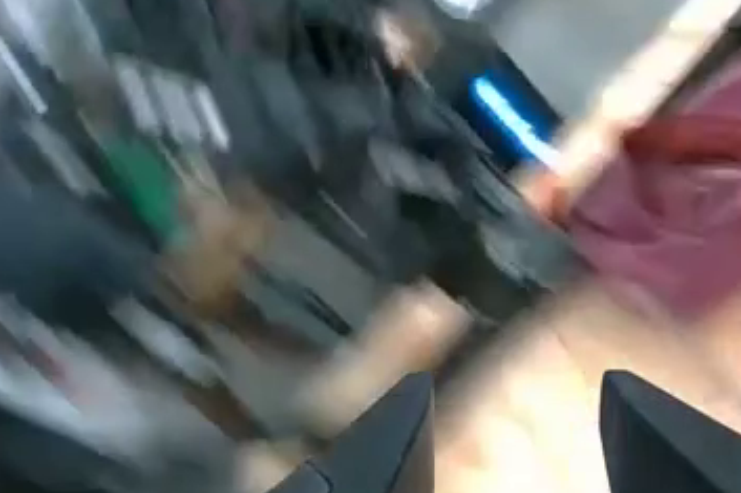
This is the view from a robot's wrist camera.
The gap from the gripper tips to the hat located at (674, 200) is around 17.6 in.
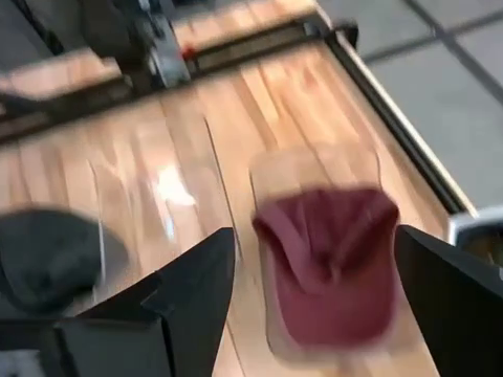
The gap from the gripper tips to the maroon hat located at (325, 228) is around 14.4 in.
